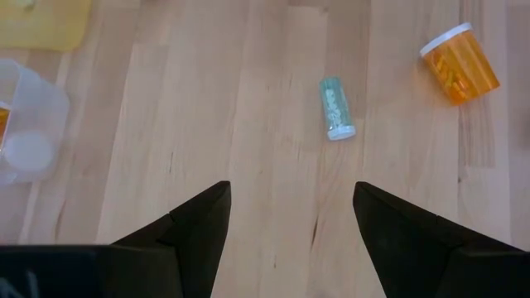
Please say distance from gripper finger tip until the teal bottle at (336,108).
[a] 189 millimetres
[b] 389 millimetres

a

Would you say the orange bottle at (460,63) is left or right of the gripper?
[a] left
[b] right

b

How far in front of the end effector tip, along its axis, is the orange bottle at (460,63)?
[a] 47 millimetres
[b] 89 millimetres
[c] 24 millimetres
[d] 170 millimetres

d

